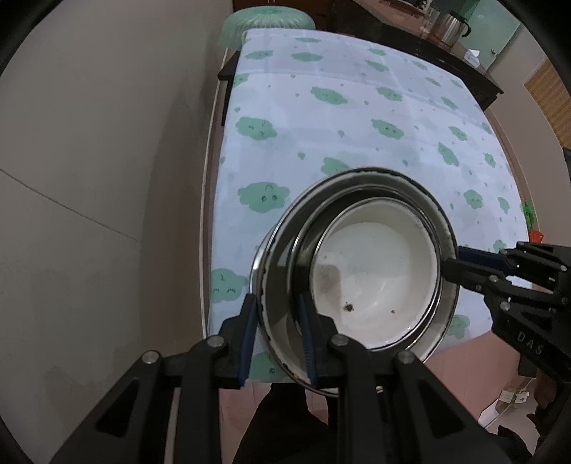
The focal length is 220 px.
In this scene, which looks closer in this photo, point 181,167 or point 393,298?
point 393,298

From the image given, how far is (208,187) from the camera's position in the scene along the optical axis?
106.9 cm

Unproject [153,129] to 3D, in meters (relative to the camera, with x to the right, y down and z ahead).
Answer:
(-0.360, -0.331, 0.486)

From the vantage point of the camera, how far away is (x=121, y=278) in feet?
1.221

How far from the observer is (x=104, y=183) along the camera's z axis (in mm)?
315

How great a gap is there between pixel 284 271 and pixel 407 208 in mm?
105

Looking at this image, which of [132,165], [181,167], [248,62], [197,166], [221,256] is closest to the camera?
[221,256]

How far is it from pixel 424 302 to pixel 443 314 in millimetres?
21

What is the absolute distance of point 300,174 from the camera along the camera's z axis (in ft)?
0.984

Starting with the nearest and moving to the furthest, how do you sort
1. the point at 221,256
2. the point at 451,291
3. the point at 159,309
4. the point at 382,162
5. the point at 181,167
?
1. the point at 451,291
2. the point at 221,256
3. the point at 382,162
4. the point at 159,309
5. the point at 181,167

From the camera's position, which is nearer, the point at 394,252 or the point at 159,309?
the point at 394,252

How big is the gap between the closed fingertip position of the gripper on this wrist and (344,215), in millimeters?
69

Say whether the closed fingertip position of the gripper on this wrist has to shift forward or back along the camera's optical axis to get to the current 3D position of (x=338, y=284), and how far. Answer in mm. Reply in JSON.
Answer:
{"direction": "forward", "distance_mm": 41}

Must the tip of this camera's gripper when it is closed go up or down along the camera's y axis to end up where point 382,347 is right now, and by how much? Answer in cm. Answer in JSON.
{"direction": "down", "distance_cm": 4.5}

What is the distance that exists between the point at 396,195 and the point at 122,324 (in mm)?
515

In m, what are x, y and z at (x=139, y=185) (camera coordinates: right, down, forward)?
(-0.350, -0.147, 0.448)

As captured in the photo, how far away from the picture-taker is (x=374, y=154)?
0.315 m

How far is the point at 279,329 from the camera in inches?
5.04

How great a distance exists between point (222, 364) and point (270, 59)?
0.538 m

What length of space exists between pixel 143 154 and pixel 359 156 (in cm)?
51.0

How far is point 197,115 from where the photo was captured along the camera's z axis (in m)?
0.849

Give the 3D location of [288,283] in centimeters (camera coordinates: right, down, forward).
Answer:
(0.5, 2.4, 12.9)

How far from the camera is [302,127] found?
317mm

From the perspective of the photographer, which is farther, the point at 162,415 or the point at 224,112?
the point at 224,112

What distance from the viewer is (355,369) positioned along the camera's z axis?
6.3cm

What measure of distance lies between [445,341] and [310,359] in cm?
31.1

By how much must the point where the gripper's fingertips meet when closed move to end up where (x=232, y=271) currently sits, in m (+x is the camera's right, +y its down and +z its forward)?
(-0.059, -0.001, 0.139)
